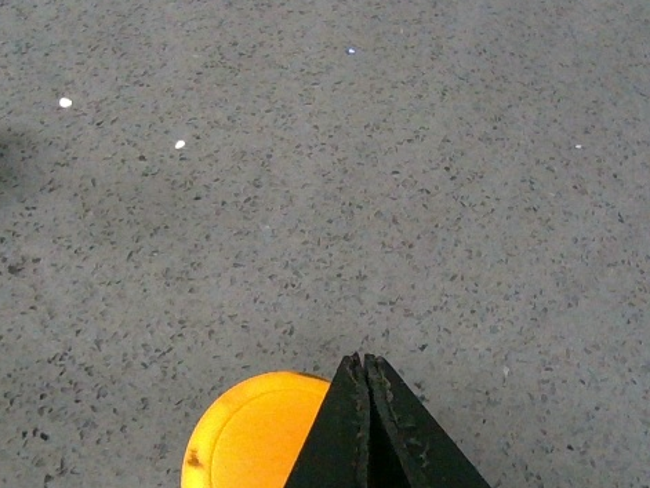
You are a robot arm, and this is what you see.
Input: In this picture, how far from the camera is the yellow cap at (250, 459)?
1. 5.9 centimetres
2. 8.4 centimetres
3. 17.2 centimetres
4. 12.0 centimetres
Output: 2. 8.4 centimetres
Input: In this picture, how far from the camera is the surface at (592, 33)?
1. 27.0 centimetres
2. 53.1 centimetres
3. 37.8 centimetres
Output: 1. 27.0 centimetres
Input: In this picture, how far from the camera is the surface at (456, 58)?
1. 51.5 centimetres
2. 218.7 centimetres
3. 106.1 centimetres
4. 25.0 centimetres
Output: 4. 25.0 centimetres
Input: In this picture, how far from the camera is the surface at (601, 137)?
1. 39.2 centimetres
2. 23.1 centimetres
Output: 2. 23.1 centimetres
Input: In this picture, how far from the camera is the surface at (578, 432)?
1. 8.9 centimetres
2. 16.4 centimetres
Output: 2. 16.4 centimetres
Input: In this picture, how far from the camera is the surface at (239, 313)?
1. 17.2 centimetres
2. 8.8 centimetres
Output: 1. 17.2 centimetres
